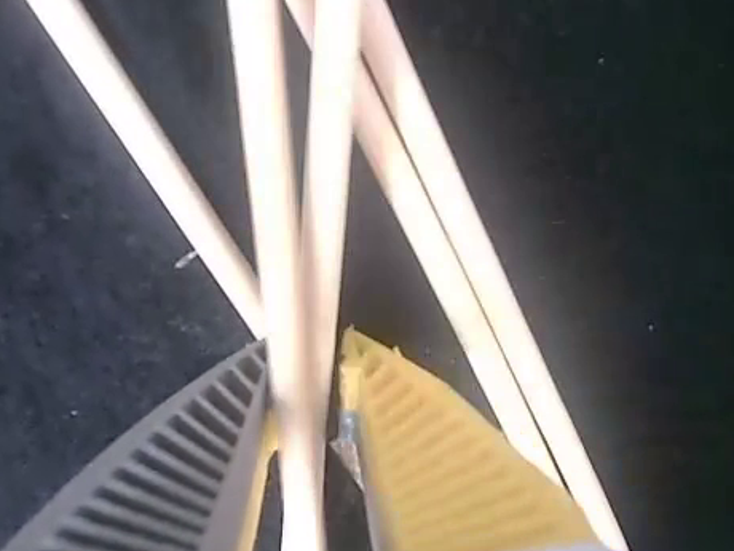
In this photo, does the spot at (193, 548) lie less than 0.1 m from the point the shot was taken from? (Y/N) Y
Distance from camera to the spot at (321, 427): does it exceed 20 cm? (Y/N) N
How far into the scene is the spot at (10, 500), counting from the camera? 0.14 m
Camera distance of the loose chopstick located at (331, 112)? 0.10 m
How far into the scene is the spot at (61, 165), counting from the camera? 0.11 m
